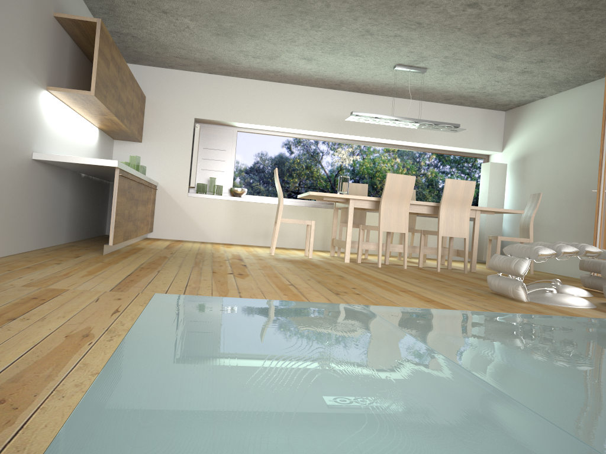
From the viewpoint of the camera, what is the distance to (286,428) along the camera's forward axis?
111 centimetres

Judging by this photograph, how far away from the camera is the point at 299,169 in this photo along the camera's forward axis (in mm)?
8317

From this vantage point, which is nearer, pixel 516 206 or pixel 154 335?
pixel 154 335

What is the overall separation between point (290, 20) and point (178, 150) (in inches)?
117

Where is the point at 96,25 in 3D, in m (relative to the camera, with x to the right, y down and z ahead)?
(-1.75, -1.58, 4.45)

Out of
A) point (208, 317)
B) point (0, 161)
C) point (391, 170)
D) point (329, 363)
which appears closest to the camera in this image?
point (329, 363)

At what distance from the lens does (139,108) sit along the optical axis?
6979mm

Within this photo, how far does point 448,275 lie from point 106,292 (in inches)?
143

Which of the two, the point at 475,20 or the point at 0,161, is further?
the point at 475,20

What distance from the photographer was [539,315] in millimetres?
3059

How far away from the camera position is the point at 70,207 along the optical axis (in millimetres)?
5423

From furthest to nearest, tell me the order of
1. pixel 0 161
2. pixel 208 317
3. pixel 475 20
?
pixel 475 20, pixel 0 161, pixel 208 317

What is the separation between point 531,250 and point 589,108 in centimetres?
383

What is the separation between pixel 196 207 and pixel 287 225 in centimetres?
135

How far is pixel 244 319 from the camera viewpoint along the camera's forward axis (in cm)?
222

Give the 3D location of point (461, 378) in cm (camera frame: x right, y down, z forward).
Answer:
(48, 51, 160)

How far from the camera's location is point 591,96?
6.52 meters

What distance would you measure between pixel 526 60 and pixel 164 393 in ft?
19.3

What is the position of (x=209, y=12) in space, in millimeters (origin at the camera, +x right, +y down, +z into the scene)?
(-948, -2008, 5300)

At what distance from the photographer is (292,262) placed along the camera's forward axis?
5.28 meters

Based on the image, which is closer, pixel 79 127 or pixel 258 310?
pixel 258 310

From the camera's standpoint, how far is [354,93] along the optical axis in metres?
8.03

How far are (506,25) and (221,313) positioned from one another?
4.17 metres
